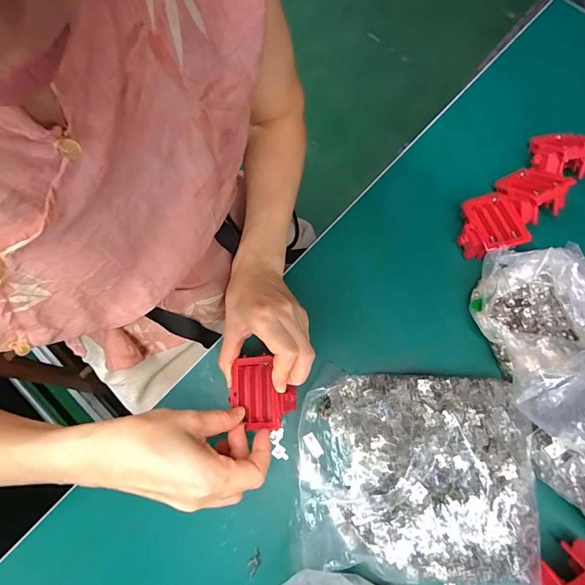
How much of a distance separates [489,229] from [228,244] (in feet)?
0.931

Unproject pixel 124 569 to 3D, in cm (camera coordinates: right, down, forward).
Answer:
(-16.8, 27.8, 36.5)

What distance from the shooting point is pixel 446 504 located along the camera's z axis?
30.6cm

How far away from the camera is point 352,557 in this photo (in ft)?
1.050

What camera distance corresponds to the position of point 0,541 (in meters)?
0.442

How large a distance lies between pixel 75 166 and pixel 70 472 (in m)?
0.208

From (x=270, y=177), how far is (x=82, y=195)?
21.5 cm

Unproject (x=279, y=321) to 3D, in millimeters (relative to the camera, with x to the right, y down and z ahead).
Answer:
(-11, 26, 317)

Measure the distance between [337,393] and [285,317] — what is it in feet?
0.345

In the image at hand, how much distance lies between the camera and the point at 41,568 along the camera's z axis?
357 millimetres

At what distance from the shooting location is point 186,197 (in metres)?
0.315

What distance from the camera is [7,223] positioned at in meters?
0.223

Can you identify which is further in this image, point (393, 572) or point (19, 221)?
point (393, 572)

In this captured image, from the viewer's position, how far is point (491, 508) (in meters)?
0.296

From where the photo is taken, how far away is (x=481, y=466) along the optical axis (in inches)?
11.90

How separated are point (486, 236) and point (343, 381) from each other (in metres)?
0.211

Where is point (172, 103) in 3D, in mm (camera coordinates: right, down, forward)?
(-80, -127, 252)

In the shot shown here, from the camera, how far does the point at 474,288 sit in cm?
38.7

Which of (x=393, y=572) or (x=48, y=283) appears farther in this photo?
(x=393, y=572)

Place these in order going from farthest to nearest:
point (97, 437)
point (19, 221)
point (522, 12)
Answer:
1. point (522, 12)
2. point (97, 437)
3. point (19, 221)

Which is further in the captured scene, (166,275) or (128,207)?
(166,275)

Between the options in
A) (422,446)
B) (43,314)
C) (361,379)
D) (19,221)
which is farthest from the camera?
(361,379)

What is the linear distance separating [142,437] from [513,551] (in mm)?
315
